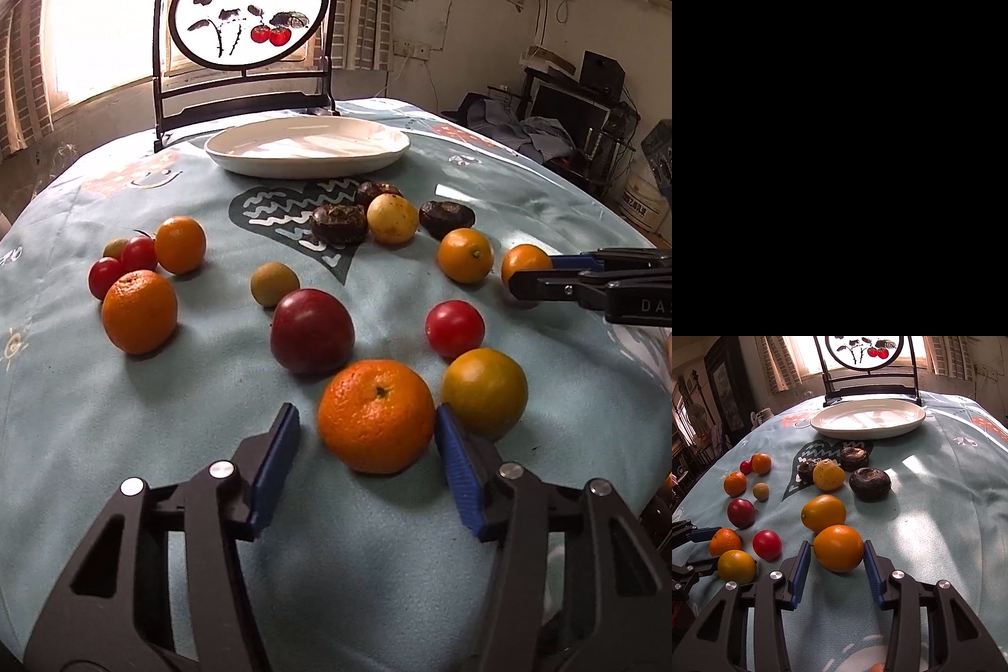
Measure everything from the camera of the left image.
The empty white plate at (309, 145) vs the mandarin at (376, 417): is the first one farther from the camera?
yes
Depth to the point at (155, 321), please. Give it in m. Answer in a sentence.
The distance between the lens and the point at (155, 321) is 0.144 m.
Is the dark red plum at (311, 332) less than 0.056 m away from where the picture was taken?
no
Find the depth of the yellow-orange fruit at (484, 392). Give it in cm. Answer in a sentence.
Relative to the camera, the yellow-orange fruit at (484, 392) sits at a depth of 10.7 cm.
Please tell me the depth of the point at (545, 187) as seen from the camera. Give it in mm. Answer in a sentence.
The point at (545, 187) sits 347 mm from the camera.
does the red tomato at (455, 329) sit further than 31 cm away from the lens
no
